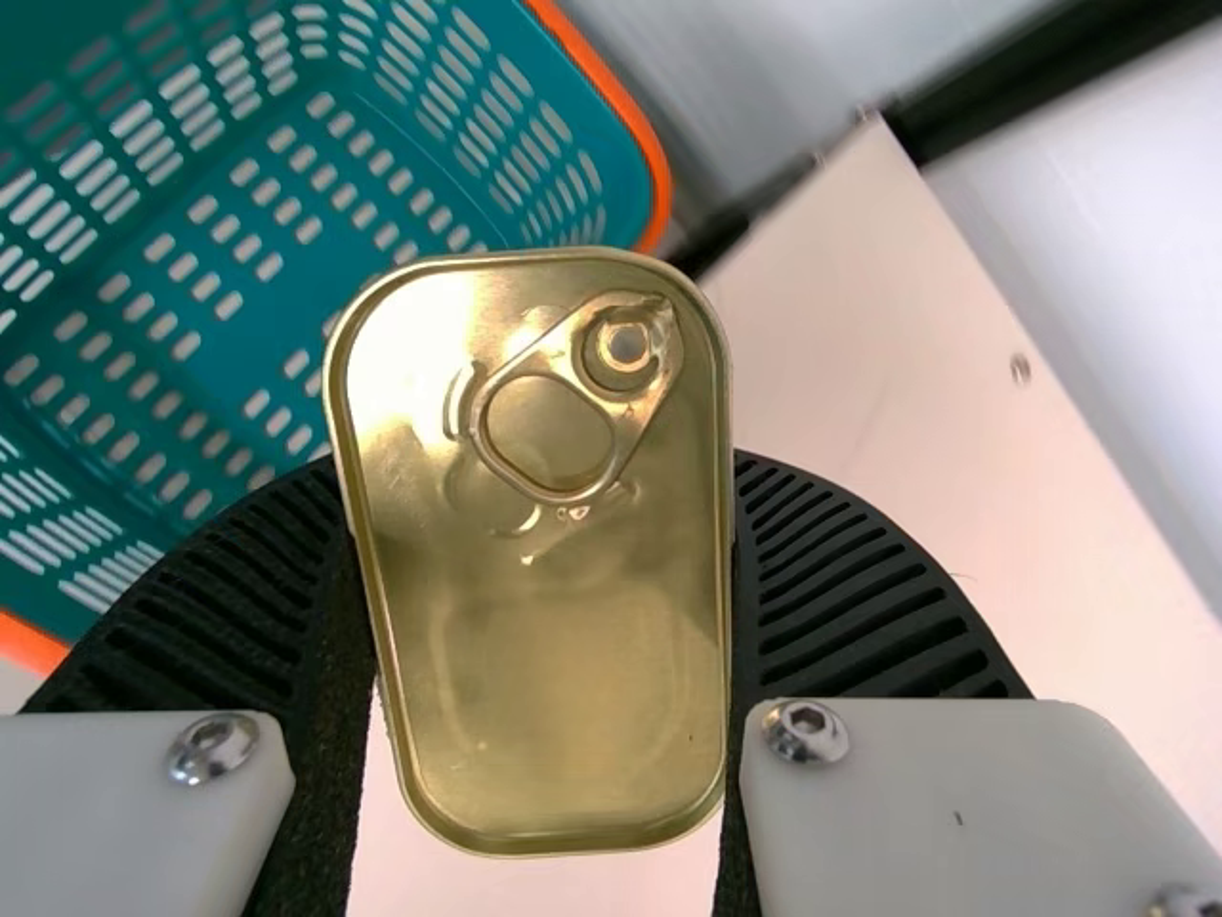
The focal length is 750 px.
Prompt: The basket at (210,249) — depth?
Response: About 49 centimeters.

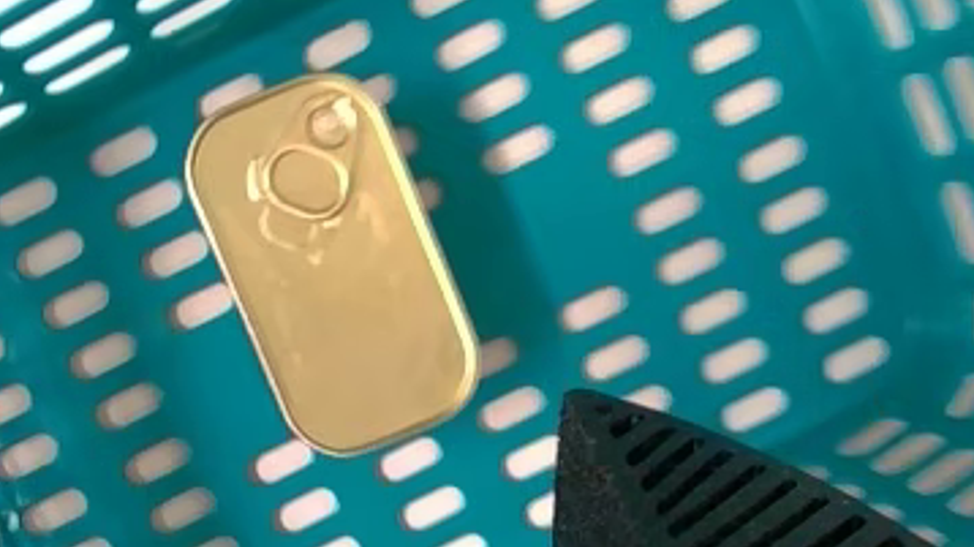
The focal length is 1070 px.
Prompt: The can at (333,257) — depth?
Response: About 29 centimeters.

